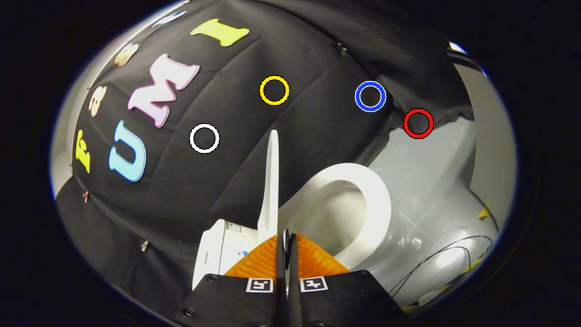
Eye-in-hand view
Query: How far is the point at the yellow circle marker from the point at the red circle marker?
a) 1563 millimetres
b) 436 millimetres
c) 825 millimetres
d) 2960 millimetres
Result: c) 825 millimetres
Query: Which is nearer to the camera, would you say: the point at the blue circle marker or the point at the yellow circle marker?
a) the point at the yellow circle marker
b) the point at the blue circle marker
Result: a) the point at the yellow circle marker
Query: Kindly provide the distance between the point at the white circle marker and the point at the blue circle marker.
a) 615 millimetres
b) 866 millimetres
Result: b) 866 millimetres
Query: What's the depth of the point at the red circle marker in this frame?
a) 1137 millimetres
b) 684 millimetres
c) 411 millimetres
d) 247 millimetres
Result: b) 684 millimetres
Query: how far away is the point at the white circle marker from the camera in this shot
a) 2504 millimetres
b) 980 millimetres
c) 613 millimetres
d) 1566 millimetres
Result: c) 613 millimetres
